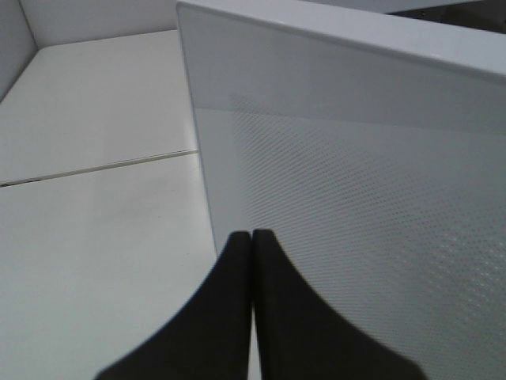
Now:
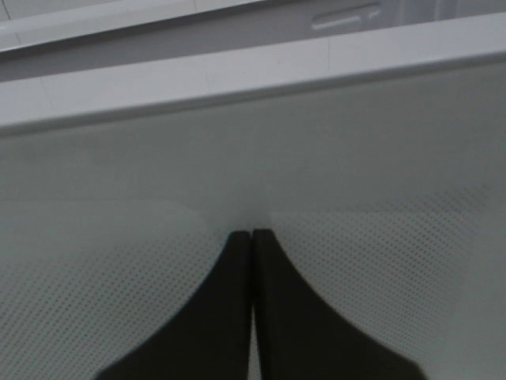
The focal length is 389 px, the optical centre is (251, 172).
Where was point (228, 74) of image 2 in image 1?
out of view
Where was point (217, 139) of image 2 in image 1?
out of view
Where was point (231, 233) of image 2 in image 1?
moved
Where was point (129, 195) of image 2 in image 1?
out of view
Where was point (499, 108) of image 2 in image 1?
out of view
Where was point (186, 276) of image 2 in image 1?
out of view
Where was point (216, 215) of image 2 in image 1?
out of view
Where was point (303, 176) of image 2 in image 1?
out of view
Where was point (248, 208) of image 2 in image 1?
out of view
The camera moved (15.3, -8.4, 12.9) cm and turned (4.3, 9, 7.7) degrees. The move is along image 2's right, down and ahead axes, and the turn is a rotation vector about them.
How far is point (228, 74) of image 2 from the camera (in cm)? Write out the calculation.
In image 1: out of view, so can't triangulate
Depth ≈ 10.0 cm
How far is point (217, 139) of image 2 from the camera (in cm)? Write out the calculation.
In image 1: out of view, so can't triangulate
Depth ≈ 10.5 cm
